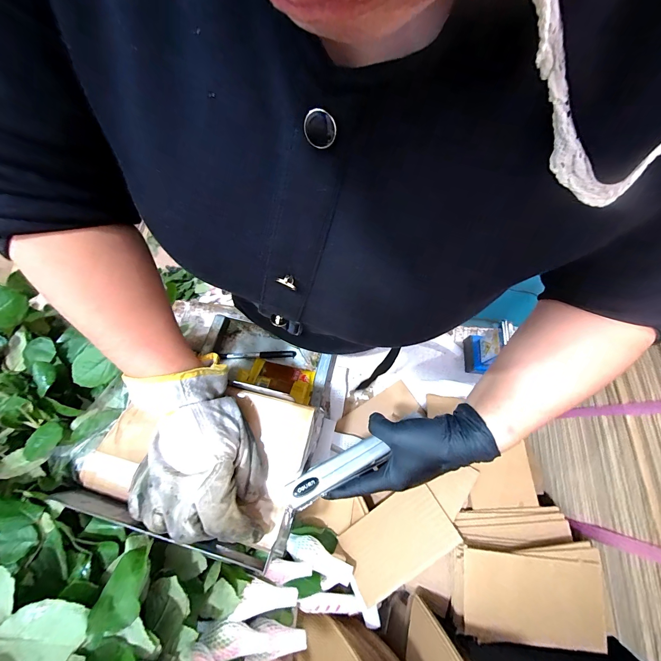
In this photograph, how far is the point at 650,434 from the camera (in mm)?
284

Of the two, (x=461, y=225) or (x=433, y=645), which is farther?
(x=433, y=645)

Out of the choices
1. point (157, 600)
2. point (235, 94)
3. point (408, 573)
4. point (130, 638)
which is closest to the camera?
point (235, 94)

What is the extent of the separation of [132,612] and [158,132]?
34.9 cm

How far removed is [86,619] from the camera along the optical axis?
23.5 cm

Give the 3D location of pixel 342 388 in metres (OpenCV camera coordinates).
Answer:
(0.021, 0.098, 0.491)

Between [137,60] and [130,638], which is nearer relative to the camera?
[137,60]

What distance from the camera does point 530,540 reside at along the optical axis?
33.1cm

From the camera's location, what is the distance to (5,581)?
0.250m

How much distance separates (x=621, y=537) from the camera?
0.304 m

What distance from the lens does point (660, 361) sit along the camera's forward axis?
0.281 m

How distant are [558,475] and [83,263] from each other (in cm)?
57.3

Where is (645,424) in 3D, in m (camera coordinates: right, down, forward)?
(0.309, 0.093, 0.288)

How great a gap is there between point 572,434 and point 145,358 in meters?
0.498

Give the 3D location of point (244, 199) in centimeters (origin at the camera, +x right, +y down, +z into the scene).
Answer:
(-4.7, -7.2, 16.1)

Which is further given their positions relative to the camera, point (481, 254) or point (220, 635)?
point (220, 635)

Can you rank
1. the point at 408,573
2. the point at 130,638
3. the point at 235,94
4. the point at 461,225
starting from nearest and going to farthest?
the point at 235,94
the point at 461,225
the point at 130,638
the point at 408,573

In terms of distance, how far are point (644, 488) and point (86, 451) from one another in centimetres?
56.7

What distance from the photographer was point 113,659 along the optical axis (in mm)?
223

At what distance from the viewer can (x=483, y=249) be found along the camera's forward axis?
0.160 m

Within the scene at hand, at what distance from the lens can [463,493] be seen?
13.80 inches

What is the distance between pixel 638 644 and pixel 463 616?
0.517 ft

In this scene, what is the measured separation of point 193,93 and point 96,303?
0.177 metres
